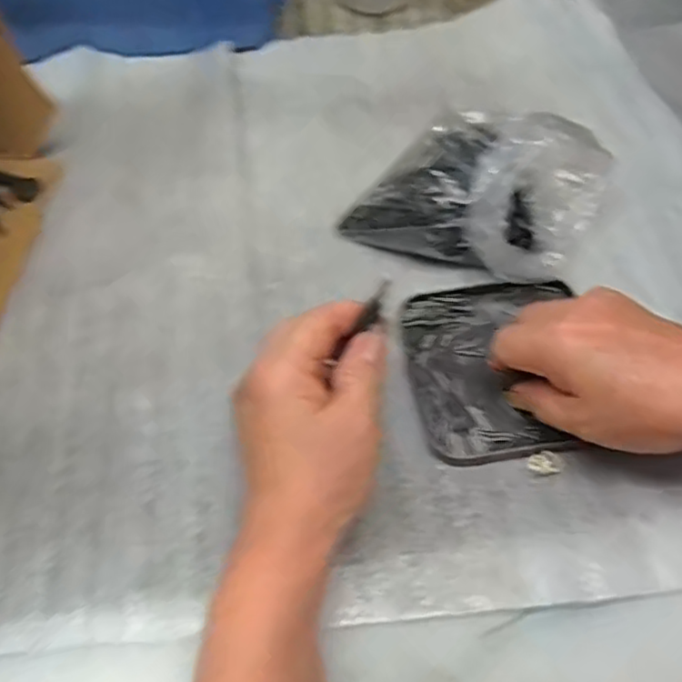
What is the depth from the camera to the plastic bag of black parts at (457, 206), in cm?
39.7
